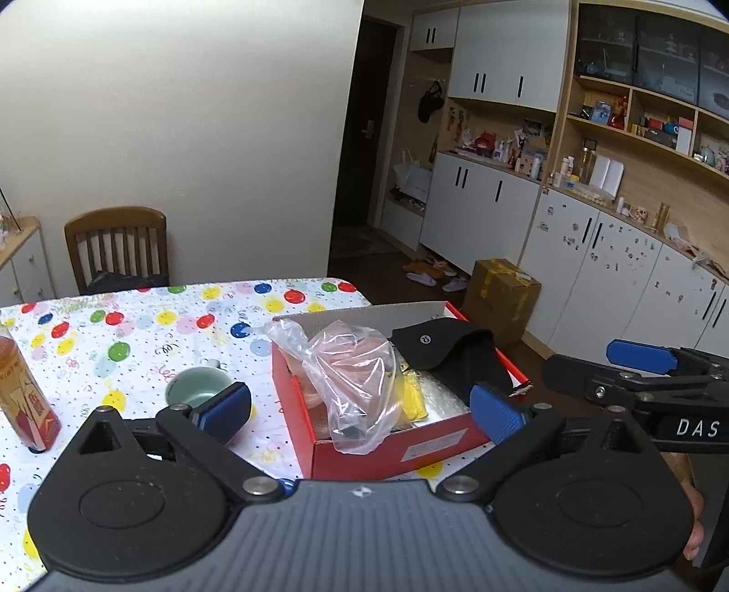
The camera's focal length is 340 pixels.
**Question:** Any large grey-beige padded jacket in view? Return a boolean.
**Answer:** false

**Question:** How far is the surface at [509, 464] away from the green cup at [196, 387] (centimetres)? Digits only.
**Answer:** 39.4

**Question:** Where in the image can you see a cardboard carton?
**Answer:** [501, 292]

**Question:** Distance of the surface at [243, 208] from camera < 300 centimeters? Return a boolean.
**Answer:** true

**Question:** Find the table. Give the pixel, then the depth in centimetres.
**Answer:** [137, 328], 51.1 centimeters

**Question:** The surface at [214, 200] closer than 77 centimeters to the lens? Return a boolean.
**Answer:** false

